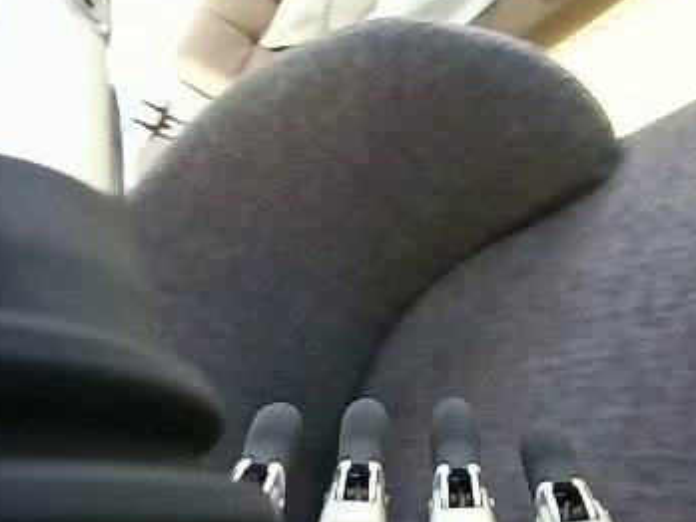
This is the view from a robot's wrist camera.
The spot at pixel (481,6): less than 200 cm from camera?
Yes

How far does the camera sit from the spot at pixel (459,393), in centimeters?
It's about 58.5 cm away.

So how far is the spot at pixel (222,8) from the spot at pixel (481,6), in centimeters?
approx 90.7 cm

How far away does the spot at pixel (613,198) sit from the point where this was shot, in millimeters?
Maybe 546 mm.

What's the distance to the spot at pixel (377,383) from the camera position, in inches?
It's roughly 29.7 in from the lens.

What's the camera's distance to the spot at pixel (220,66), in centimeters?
Estimated at 207.6 cm.

